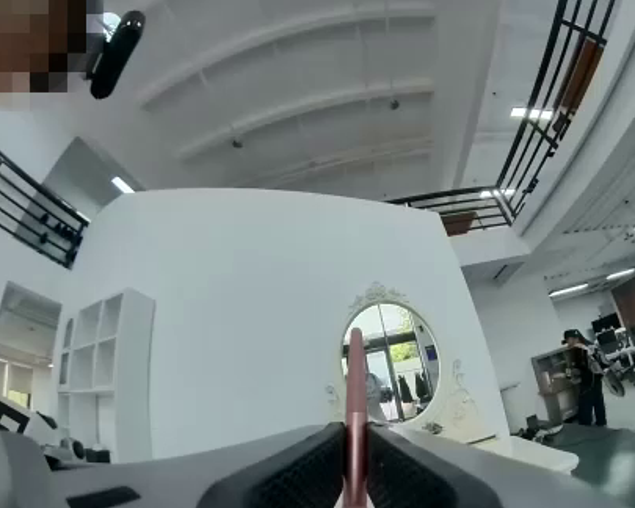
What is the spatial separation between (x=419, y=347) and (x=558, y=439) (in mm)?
2563

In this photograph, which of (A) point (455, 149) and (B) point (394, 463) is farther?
(A) point (455, 149)

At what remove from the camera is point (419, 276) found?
111.8cm

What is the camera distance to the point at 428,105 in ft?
13.600

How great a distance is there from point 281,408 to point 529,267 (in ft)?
14.403

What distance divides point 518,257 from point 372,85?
3924mm

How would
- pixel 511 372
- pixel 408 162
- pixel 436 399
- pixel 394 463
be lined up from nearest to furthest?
1. pixel 394 463
2. pixel 436 399
3. pixel 511 372
4. pixel 408 162

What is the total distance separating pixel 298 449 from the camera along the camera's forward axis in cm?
6.7

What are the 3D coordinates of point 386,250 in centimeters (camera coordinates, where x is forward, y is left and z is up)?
(124.9, -37.0, 2.8)

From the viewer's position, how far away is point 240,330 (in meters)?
1.217

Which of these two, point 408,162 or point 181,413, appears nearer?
point 181,413

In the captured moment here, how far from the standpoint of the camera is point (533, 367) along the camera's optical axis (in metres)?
2.543

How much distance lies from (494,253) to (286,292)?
2.890 meters

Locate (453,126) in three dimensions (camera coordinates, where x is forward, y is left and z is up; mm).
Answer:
(3920, -2452, 2571)

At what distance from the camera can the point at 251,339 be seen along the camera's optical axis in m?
1.169

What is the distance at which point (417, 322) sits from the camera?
1.047m

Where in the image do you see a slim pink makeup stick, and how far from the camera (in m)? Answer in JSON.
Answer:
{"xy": [353, 431], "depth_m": 0.088}

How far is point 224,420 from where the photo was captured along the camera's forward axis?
38.73 inches
